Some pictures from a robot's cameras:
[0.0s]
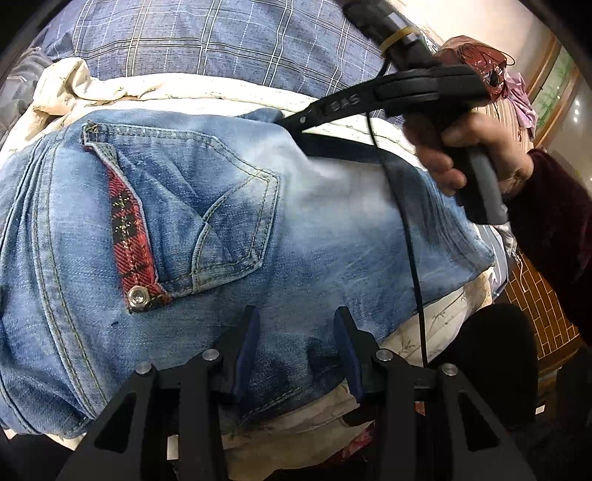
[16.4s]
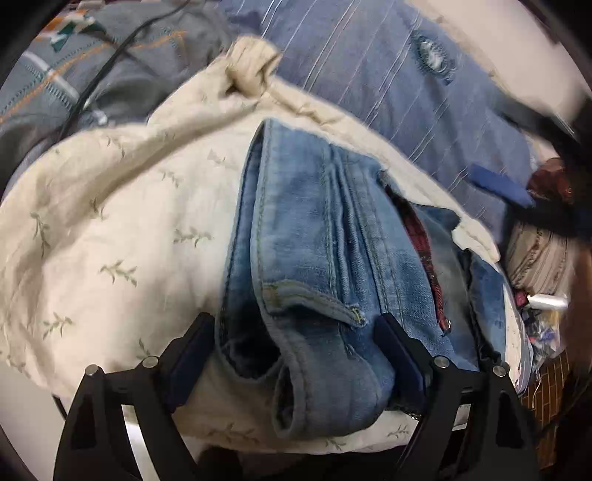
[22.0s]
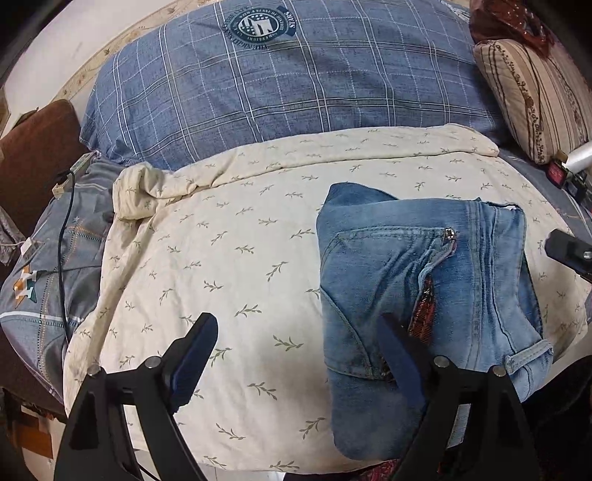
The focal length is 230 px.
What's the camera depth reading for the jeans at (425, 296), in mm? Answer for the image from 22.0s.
128 millimetres
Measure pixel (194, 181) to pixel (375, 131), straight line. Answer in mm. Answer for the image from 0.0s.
413 millimetres
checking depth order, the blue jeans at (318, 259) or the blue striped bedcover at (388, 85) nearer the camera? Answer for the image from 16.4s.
The blue jeans
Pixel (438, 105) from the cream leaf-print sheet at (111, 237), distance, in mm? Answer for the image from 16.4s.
624 millimetres
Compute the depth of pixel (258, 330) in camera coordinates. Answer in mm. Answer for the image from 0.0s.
104 millimetres
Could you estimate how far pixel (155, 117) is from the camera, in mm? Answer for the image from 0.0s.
118 millimetres
